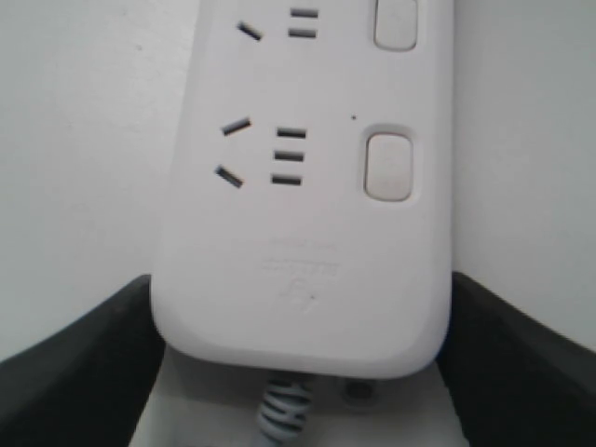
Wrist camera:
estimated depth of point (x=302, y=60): 0.125 m
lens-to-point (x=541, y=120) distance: 0.150 m
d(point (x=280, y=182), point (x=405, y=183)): 0.031 m
